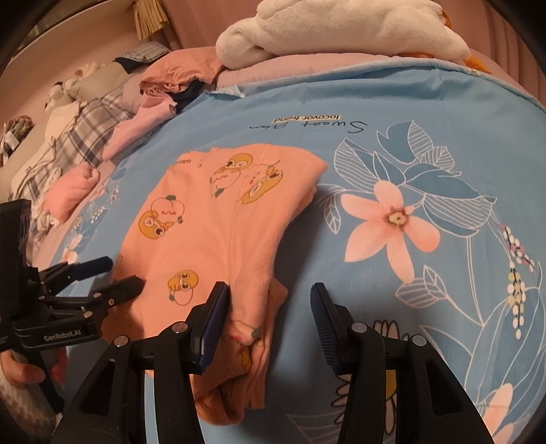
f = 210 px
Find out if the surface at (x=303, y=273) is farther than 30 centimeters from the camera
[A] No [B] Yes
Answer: [A] No
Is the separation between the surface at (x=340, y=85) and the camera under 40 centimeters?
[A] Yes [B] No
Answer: [A] Yes
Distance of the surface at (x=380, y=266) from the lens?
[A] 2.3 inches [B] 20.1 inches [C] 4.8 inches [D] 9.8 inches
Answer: [C] 4.8 inches
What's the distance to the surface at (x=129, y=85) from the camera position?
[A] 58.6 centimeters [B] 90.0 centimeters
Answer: [A] 58.6 centimeters
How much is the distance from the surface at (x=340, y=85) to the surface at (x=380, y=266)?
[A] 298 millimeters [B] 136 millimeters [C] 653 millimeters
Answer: [A] 298 millimeters
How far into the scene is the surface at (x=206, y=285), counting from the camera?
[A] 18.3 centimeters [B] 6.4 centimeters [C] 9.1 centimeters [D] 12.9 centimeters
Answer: [D] 12.9 centimeters
